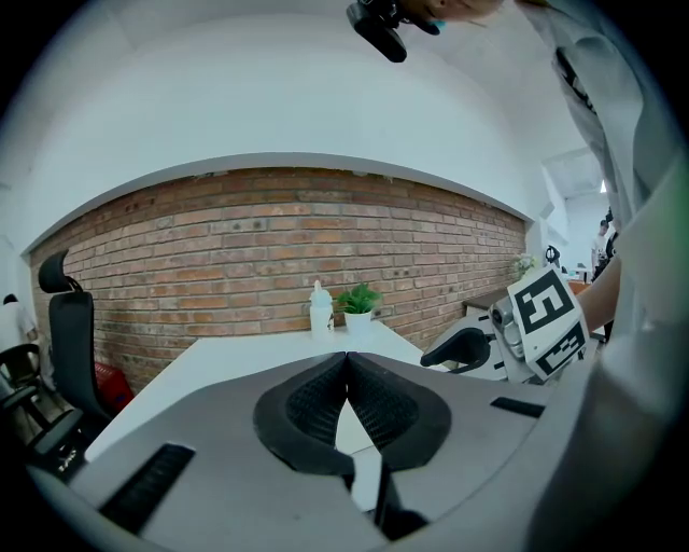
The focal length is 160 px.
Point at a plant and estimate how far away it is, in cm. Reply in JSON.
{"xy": [357, 302], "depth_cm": 58.9}
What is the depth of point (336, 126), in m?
0.521
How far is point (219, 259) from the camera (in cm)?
56.4
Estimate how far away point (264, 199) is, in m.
0.600
